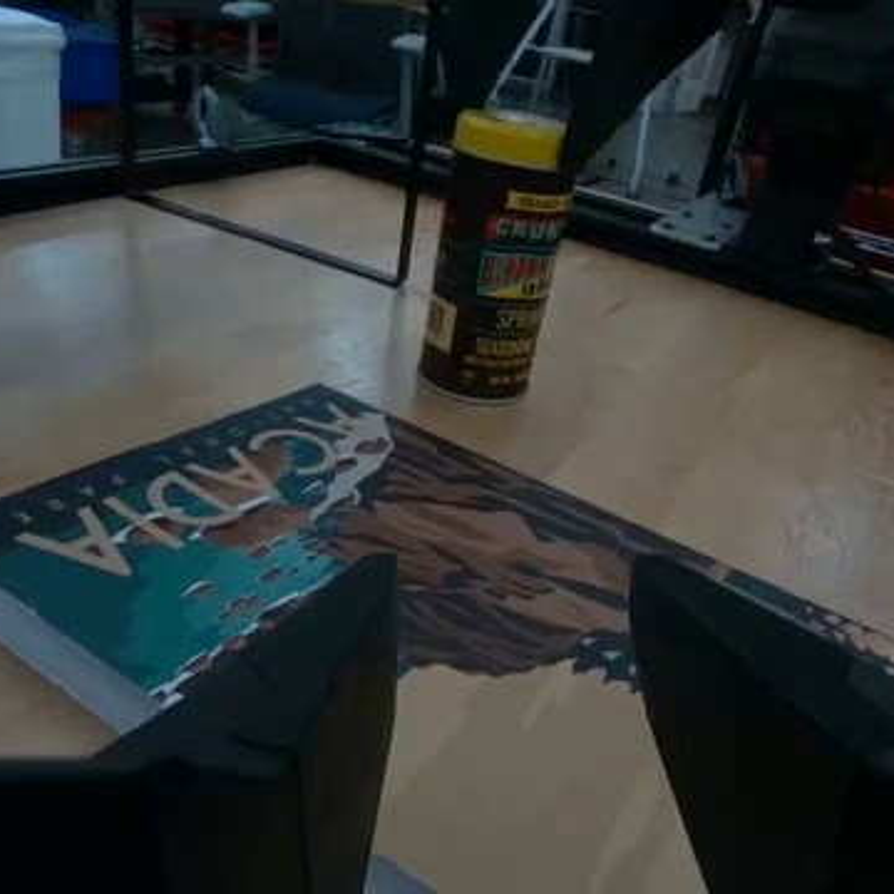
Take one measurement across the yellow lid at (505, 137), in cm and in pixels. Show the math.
Actual size ≈ 3.8 cm
Opposite edges: (455, 129), (560, 147)
Apparent size = √((560 - 455)² + (147 - 129)²) = 107 px
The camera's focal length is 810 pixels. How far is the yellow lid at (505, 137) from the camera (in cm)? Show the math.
Distance = focal length × actual size / apparent size = 810 × 3.8 / 107 = 28.8 cm
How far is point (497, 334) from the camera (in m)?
0.32
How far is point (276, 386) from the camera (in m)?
0.32
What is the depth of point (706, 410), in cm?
36.6
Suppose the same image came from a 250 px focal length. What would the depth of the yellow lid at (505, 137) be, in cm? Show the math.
Distance = focal length × actual size / apparent size = 250 × 3.8 / 107 = 8.9 cm
